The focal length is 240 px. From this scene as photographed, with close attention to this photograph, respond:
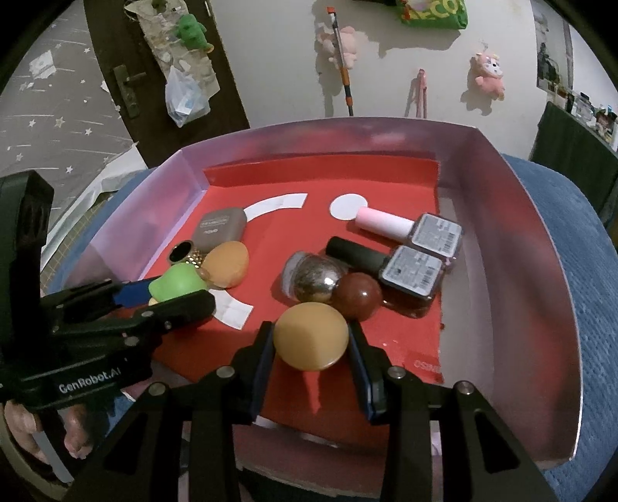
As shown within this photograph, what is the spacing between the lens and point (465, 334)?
0.114 metres

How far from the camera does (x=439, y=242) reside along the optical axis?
13.0 cm

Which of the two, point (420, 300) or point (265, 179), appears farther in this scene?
point (265, 179)

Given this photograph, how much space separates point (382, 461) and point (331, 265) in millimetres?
110

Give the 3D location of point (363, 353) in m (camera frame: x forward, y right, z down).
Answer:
(0.090, 0.022, 0.035)

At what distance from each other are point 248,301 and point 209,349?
0.142ft

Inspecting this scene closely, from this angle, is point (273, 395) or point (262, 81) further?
point (262, 81)

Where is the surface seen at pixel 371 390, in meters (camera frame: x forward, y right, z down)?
(0.072, 0.021, 0.042)

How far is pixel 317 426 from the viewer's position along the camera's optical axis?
0.330 feet

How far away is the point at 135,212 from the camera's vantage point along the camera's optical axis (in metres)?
0.192

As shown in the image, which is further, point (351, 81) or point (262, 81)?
point (262, 81)

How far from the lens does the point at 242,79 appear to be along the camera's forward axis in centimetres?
105.5

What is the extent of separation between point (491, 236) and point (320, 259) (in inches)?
4.70

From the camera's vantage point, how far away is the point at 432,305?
0.127m

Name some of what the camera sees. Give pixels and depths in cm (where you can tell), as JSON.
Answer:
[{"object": "tan round disc", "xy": [311, 335], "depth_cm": 11.1}, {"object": "shiny metallic jar", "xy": [315, 281], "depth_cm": 12.9}, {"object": "door", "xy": [127, 69]}, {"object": "brown ball", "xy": [357, 295], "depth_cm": 11.8}]

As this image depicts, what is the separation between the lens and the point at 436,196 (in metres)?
0.177

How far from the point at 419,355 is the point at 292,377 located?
7.0 cm

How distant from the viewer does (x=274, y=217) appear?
0.210m
